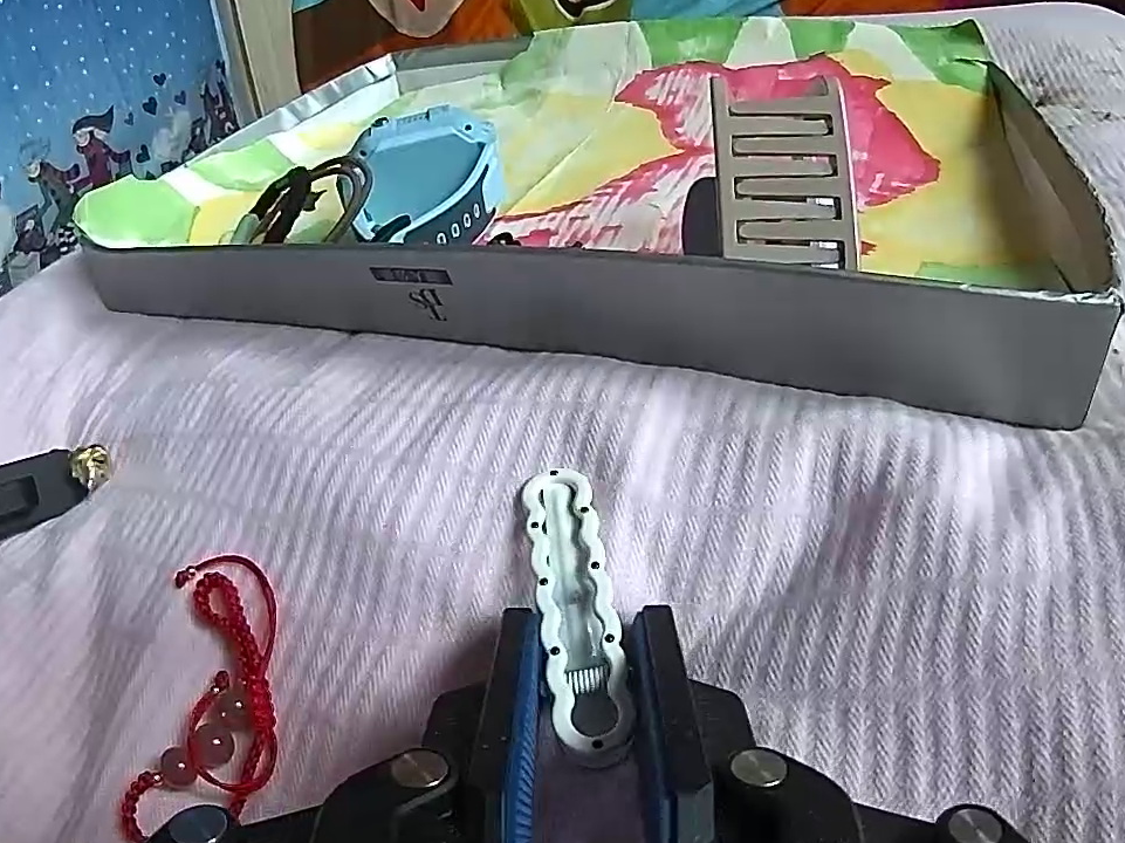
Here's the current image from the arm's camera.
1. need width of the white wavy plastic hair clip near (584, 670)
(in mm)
~12 mm
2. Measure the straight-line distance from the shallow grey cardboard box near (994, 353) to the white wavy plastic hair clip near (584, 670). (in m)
~0.099 m
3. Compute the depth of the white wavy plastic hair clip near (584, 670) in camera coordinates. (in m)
~0.107 m
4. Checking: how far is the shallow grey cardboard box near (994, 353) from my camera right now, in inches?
~4.9 in
